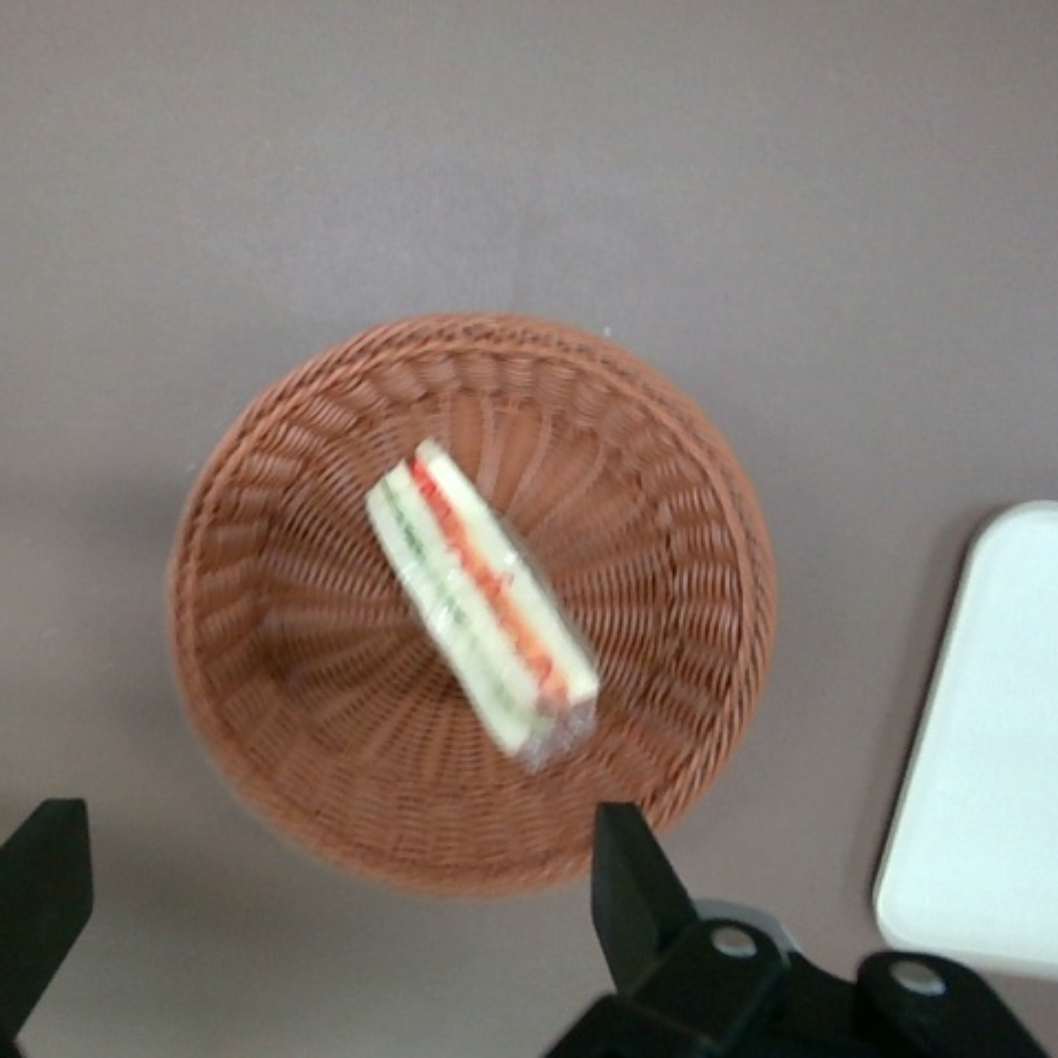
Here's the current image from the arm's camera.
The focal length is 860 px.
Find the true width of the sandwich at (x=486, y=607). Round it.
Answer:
around 5 cm
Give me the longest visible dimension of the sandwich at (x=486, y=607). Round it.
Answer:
around 15 cm
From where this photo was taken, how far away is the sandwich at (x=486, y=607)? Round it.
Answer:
around 36 cm
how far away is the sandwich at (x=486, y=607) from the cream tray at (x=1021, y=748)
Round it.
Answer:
around 34 cm
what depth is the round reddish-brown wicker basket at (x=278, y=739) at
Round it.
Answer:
around 45 cm
